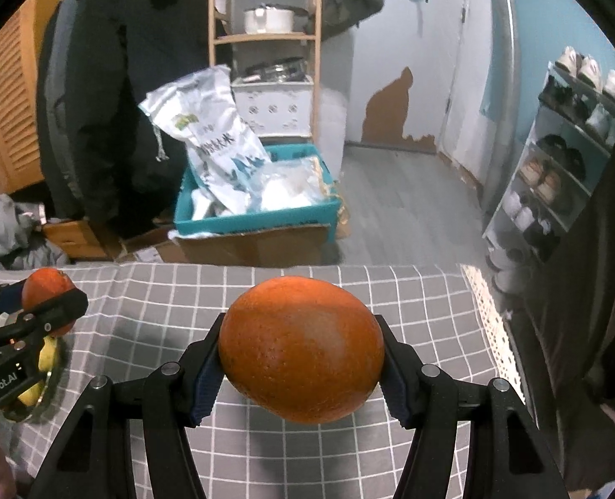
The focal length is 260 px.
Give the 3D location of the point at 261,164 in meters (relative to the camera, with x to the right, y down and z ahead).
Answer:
(-0.113, -0.211, 0.608)

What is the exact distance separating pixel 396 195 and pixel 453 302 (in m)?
0.965

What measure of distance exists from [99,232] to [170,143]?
1.705 ft

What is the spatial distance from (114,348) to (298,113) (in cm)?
68.7

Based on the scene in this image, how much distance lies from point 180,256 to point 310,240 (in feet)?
1.383

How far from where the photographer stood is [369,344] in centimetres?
7.9

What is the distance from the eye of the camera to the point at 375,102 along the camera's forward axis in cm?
136.7

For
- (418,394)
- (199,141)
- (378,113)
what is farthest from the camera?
(378,113)

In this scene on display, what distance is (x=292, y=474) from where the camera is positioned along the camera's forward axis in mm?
198

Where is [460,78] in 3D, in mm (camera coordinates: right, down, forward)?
(981, -1090, 1163)

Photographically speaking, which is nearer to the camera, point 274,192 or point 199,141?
point 199,141

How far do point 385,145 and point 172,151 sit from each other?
143.0 centimetres

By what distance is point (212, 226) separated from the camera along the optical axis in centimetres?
49.5

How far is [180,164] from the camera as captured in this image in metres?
0.573

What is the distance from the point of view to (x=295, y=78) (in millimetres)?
673

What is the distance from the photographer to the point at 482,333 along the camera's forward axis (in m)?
0.296

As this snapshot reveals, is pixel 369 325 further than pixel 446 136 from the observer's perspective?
No

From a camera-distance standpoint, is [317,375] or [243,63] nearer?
[317,375]

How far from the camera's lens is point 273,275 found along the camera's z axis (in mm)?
356

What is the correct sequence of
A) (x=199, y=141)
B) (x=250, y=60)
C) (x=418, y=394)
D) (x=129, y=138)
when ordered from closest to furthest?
(x=418, y=394) < (x=199, y=141) < (x=129, y=138) < (x=250, y=60)

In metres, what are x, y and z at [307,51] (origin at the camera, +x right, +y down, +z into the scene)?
(0.004, -0.733, 0.749)

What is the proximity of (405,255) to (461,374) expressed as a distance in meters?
0.702

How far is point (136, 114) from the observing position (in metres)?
0.463
